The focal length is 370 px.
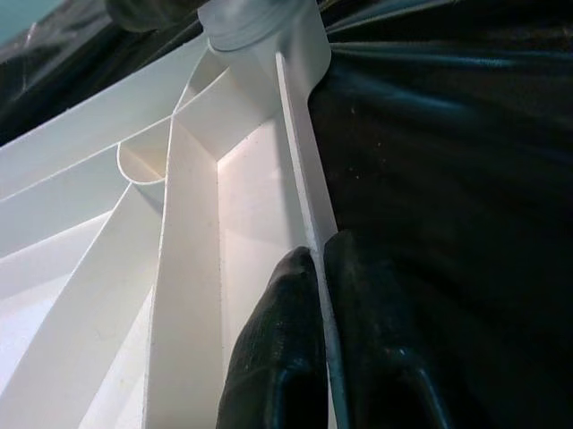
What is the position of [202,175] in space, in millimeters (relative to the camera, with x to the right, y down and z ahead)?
(-42, -18, 173)

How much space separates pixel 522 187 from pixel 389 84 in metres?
0.07

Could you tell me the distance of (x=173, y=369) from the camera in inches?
3.98

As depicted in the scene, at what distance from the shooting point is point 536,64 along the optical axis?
0.14m

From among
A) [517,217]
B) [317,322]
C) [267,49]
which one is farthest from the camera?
[267,49]

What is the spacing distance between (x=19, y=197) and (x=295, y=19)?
0.585 ft

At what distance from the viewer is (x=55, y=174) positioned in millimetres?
202

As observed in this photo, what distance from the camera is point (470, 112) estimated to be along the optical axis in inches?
5.58

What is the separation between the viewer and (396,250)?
0.12 m

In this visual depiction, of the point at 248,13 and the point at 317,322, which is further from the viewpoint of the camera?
the point at 248,13

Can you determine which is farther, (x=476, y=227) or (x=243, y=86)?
(x=243, y=86)

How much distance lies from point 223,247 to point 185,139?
2.36 inches

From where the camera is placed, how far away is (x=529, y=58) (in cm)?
14.4

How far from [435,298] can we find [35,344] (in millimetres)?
142

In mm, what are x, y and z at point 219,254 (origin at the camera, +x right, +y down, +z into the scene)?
(-29, 17, 150)

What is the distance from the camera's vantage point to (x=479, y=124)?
5.39 inches

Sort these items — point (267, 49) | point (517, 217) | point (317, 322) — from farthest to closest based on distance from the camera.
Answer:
1. point (267, 49)
2. point (517, 217)
3. point (317, 322)

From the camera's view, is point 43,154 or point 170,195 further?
point 43,154

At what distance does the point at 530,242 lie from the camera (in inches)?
4.21

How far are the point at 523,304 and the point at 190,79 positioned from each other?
0.554 feet

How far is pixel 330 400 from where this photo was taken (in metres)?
0.07

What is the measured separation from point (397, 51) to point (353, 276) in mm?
139

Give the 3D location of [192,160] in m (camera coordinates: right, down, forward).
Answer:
(-0.046, -0.025, 0.173)
